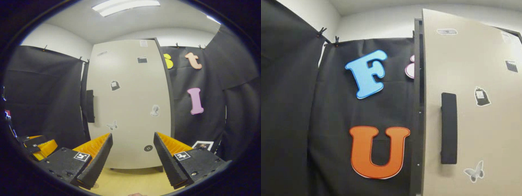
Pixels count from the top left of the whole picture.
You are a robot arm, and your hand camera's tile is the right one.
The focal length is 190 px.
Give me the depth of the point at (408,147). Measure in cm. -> Roughly 77.6 centimeters
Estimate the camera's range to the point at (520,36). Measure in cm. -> Roughly 51.1 centimeters
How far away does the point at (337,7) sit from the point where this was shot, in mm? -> Roughly 1832 millimeters
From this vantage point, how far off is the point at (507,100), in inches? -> Roughly 15.9 inches
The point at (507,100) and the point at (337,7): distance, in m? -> Roughly 2.098 meters
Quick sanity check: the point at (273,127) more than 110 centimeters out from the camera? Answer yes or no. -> No
